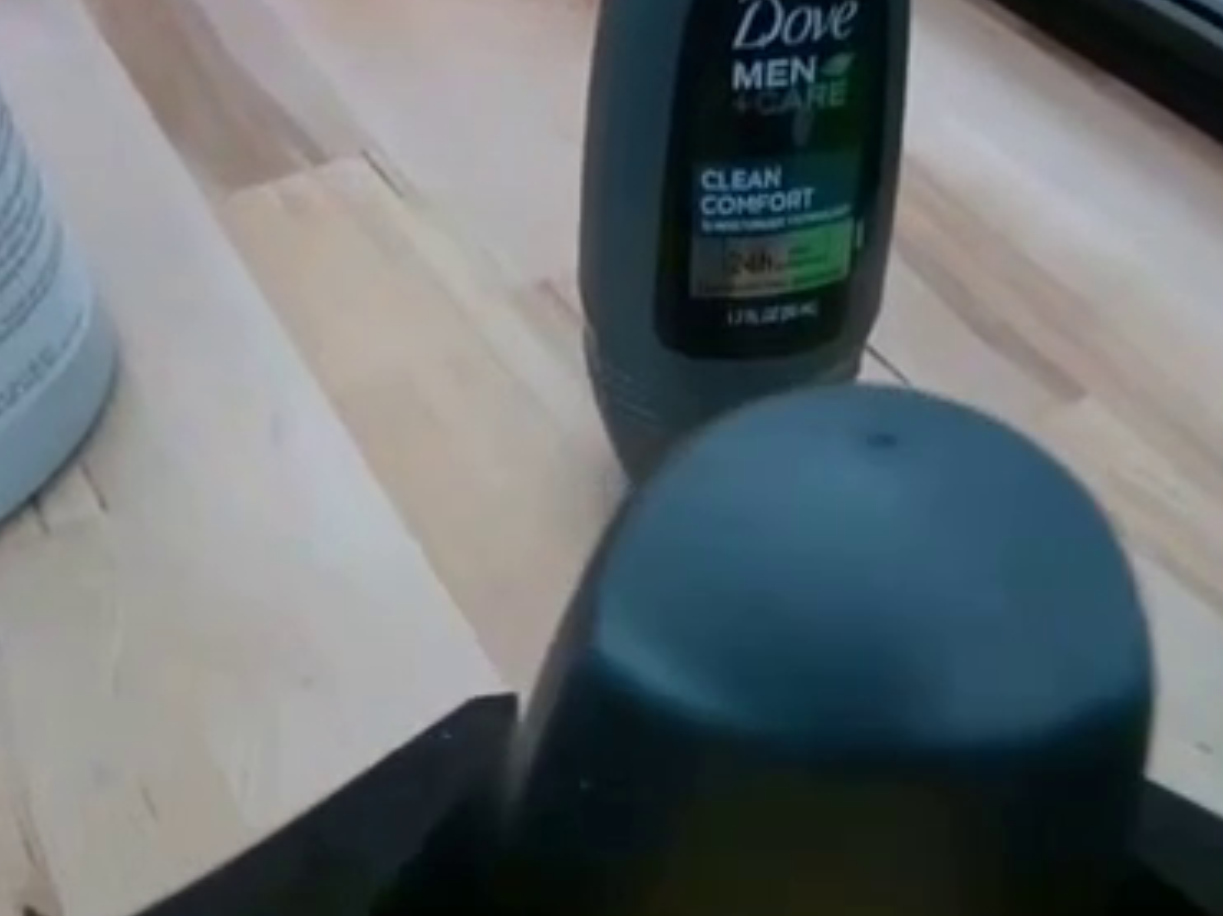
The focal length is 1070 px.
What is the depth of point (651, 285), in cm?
14.8
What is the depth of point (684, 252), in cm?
14.3
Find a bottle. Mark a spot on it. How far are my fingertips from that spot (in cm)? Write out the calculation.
Where the fingertips would meet: pixel (737, 735), depth ≈ 10.9 cm
Bottle: pixel (746, 133), depth ≈ 13.3 cm
Ahead = object depth − fingertip depth = 13.3 − 10.9 = 2.4 cm
Right of the fingertips ≈ 0.4 cm
Down from the fingertips ≈ -7.1 cm
Straight-line distance = √(ahead² + right² + down²) = √(2.4² + 0.4² + (-7.1)²) = 7.5 cm
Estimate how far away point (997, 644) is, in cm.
6.4
